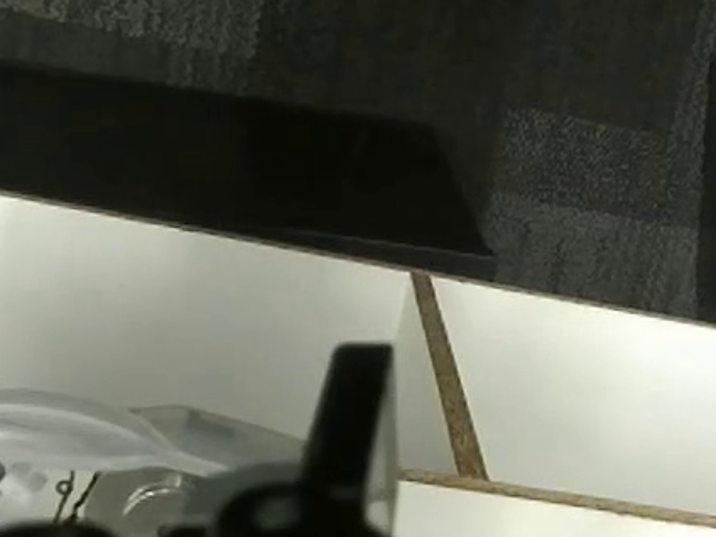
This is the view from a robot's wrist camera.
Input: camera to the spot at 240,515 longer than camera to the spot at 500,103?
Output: no
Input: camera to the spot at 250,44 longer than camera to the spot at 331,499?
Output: yes
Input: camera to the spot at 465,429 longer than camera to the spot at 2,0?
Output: no
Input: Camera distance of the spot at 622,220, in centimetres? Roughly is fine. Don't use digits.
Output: one hundred twenty centimetres
